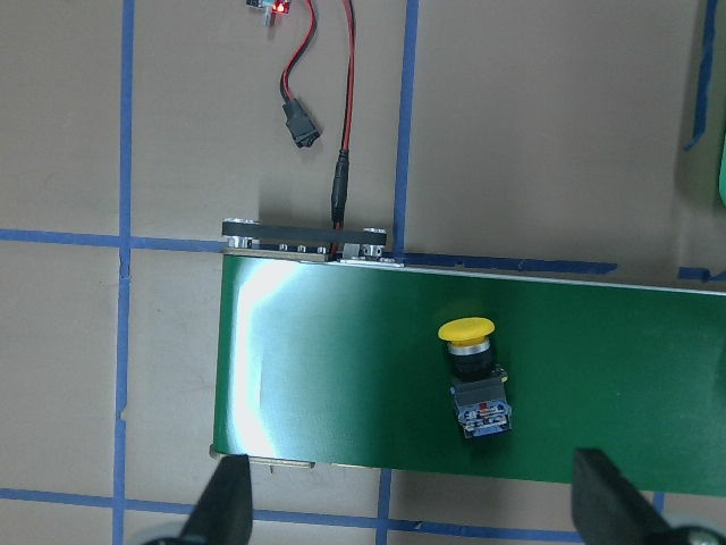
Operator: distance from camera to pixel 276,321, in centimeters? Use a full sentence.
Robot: Looking through the camera, pixel 276,321 is about 38.5 centimeters away.
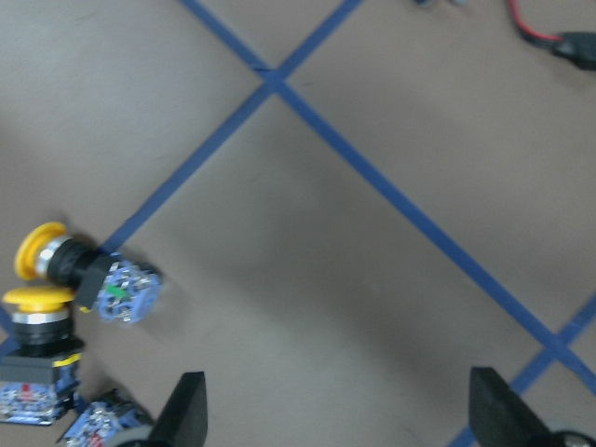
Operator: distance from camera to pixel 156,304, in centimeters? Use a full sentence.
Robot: Looking through the camera, pixel 156,304 is about 27.8 centimeters away.
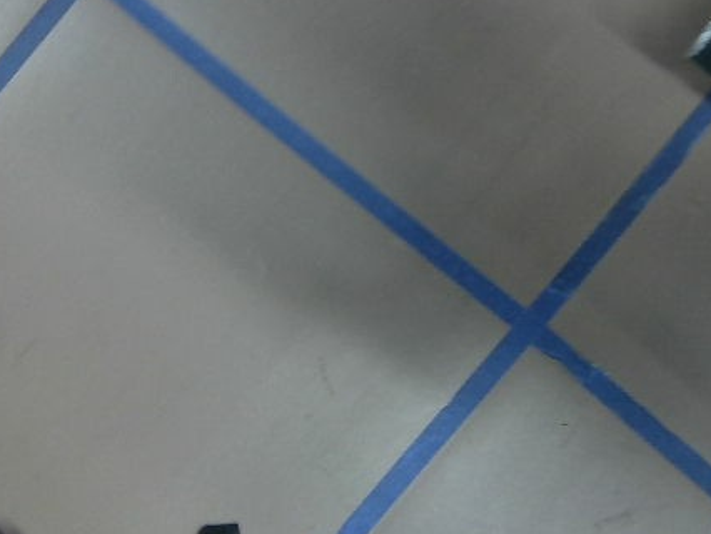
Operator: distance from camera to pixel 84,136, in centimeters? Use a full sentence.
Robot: Looking through the camera, pixel 84,136 is about 33.7 centimeters away.
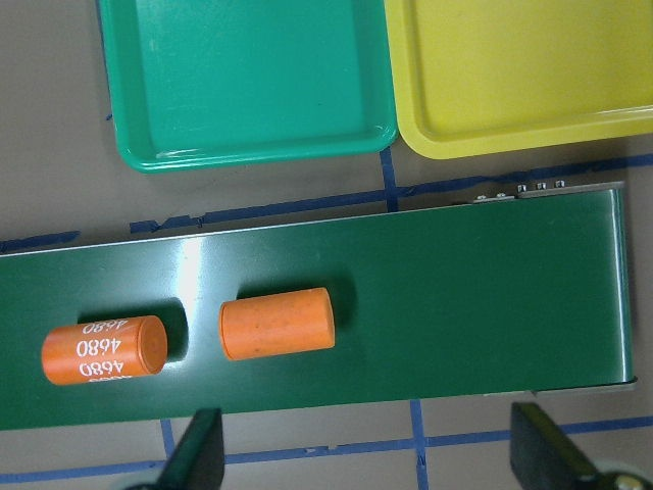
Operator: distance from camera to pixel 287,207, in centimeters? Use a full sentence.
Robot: Looking through the camera, pixel 287,207 is about 44.1 centimeters away.
